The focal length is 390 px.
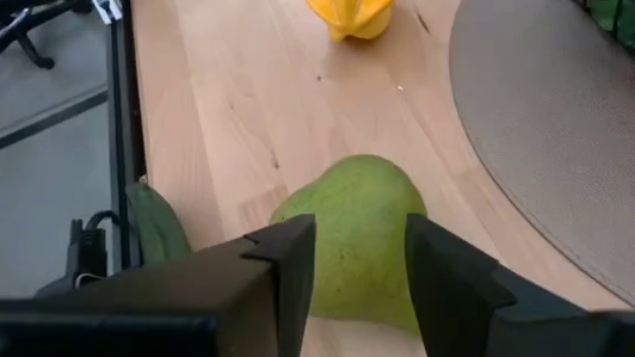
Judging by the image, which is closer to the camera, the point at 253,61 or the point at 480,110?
the point at 480,110

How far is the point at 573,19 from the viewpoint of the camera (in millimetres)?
257

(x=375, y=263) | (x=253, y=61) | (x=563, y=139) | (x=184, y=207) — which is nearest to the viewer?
(x=375, y=263)

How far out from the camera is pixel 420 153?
24.1 cm

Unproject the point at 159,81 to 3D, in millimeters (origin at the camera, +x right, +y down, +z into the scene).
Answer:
(-136, -83, 333)

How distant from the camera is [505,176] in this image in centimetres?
22.0

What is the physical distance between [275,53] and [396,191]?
0.20 m

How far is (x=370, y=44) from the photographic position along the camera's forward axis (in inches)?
11.52

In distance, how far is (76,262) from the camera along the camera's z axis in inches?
8.34

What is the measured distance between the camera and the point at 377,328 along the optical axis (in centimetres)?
20.3

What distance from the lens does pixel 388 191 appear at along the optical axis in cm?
15.9

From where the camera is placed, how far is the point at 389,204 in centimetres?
15.6

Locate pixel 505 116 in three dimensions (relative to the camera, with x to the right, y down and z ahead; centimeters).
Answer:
(11.6, -3.8, 23.7)

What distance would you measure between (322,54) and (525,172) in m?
0.17

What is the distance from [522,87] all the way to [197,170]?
22.5 cm

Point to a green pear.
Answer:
(356, 233)

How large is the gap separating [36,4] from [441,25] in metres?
0.45

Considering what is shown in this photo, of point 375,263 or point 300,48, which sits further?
point 300,48
